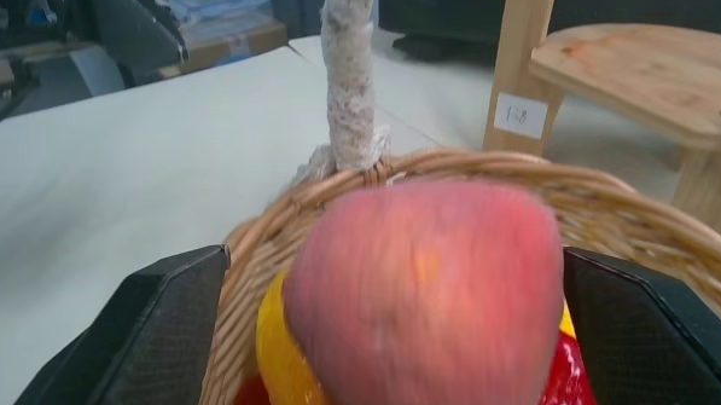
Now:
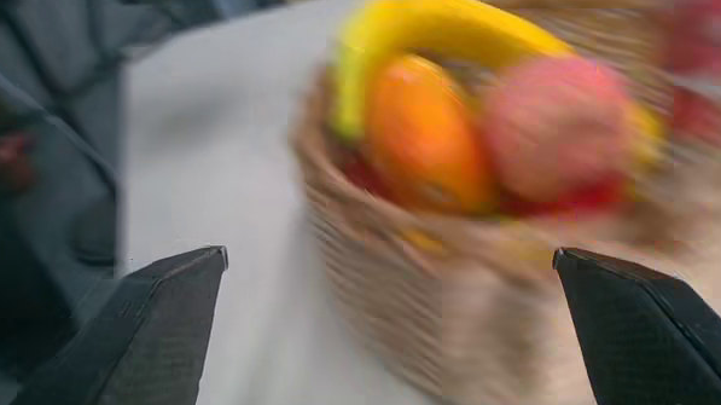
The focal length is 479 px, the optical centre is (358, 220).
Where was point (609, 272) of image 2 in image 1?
on the gripper
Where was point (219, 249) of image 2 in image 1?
on the gripper
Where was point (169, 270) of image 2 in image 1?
on the gripper
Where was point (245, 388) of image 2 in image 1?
out of view
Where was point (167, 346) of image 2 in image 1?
on the gripper
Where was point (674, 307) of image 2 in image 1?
on the gripper
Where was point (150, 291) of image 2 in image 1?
on the gripper
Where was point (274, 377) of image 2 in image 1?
out of view
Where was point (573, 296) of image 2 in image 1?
on the gripper
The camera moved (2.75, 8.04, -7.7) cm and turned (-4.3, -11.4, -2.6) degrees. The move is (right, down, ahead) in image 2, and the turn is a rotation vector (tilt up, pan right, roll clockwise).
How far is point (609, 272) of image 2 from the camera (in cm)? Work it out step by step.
Match in image 1: it moves with the camera, so can't triangulate
Depth by eye: about 8.2 cm
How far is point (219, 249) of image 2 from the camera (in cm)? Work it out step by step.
Match in image 1: it moves with the camera, so can't triangulate
Depth by eye: about 10.0 cm
